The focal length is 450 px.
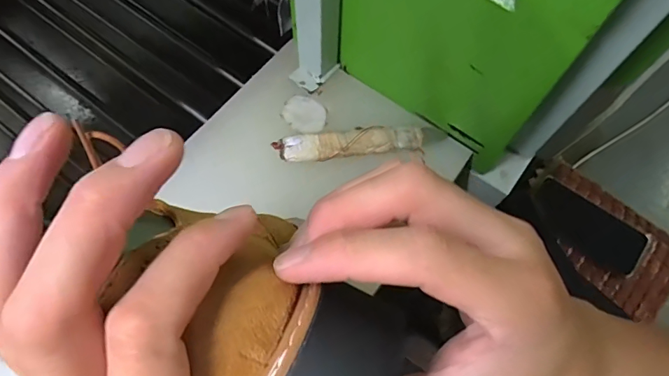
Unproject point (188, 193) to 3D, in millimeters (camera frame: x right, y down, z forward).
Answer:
(-146, 5, 450)

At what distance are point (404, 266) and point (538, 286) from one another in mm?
52

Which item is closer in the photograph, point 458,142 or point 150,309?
point 150,309

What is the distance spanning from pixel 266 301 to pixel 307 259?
2.0 cm

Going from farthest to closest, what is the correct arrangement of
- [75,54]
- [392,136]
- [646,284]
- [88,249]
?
[75,54], [646,284], [392,136], [88,249]

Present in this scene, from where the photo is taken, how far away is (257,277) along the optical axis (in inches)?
6.27

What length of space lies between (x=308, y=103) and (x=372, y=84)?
0.07m

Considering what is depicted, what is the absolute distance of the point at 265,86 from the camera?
476mm

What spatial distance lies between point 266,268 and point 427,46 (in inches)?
12.20

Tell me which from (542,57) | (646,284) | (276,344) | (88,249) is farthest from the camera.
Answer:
(646,284)

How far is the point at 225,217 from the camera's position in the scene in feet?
0.51

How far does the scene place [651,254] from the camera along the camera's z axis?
0.64 metres

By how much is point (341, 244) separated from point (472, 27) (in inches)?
10.55

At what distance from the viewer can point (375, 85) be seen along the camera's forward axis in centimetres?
49.0

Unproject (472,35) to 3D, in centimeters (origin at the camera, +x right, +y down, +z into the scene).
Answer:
(11.0, -12.1, 35.9)

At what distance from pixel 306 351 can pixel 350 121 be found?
13.18 inches

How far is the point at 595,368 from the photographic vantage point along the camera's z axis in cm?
19.6

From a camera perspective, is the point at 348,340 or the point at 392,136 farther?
the point at 392,136

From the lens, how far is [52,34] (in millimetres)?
869

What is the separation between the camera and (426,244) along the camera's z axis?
15.0cm

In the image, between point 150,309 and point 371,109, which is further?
point 371,109

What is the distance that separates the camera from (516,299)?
15.8 centimetres

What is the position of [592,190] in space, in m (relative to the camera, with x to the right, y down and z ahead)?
(0.391, 0.004, 0.681)
